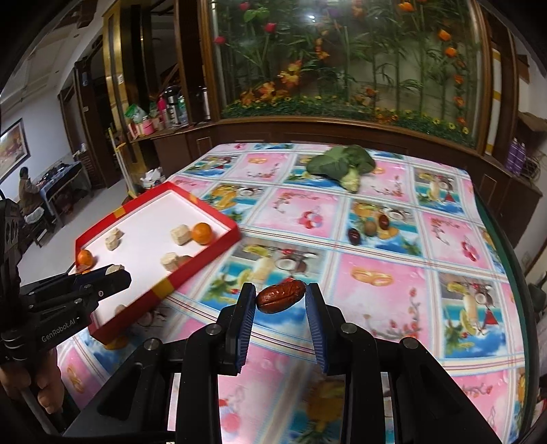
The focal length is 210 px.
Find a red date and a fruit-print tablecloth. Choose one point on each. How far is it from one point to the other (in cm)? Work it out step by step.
Red date: pixel (281, 296), depth ≈ 11.2 cm
Fruit-print tablecloth: pixel (393, 273), depth ≈ 23.5 cm
Gap in the image plane ≈ 14.5 cm
Depth gap = 23.5 − 11.2 = 12.3 cm
Straight-line distance = √(gap in the image plane² + depth gap²) = √(14.5² + 12.3²) = 19.0 cm
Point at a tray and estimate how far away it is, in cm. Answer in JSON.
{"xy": [219, 222], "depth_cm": 32.6}
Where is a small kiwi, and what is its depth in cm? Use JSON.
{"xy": [369, 228], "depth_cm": 28.4}
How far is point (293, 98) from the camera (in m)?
1.10
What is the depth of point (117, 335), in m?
0.18
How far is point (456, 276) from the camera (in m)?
0.21
